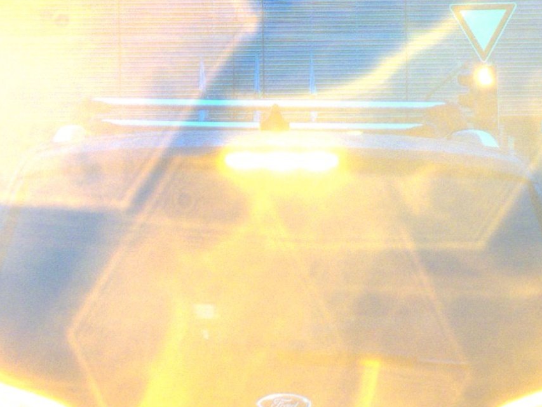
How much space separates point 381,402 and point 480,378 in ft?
0.73

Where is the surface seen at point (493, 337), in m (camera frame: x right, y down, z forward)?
(0.49, 0.29, 4.81)

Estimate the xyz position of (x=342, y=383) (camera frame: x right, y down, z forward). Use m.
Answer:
(0.15, 0.39, 4.71)

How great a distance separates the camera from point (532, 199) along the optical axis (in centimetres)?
482

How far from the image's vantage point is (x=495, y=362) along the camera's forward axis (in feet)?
15.7

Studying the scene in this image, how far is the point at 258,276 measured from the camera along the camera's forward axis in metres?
4.71

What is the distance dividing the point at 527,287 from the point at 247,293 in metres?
0.61

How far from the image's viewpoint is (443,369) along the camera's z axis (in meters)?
4.69

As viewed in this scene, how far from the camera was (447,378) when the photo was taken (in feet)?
15.6

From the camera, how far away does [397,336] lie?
4743 millimetres

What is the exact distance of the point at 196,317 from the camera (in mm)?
4750

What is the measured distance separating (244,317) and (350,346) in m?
0.24

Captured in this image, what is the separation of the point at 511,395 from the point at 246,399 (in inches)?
22.7

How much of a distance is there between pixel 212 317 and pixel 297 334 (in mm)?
188

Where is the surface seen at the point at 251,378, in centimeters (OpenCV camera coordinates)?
(-4, 38, 470)

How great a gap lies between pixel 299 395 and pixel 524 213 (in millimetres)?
623

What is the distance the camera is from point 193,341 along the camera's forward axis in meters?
4.72

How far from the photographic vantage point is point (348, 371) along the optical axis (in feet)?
15.6
